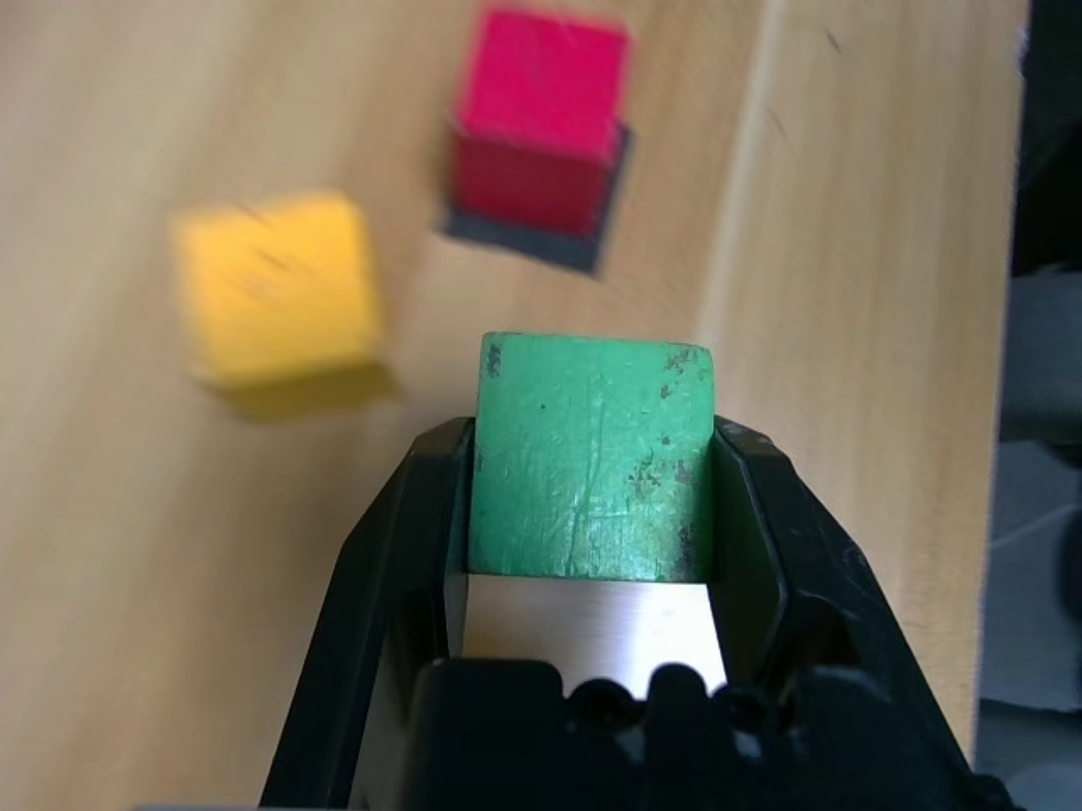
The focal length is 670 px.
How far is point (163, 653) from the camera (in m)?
0.153
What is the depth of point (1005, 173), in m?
0.206
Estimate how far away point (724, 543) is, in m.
0.102
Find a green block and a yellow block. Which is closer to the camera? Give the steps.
Green block: pixel (595, 429), depth ≈ 10.8 cm
Yellow block: pixel (283, 308), depth ≈ 13.8 cm
Depths: 10.8 < 13.8
Closer: green block
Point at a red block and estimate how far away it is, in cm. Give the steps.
Pixel: (538, 125)
Opposite edges: (459, 107), (619, 133)
Apparent size = √((619 − 459)² + (133 − 107)²) = 162 px
Actual size ≈ 3.8 cm
Distance from the camera = focal length × actual size / apparent size = 670 × 3.8 / 162 = 15.7 cm
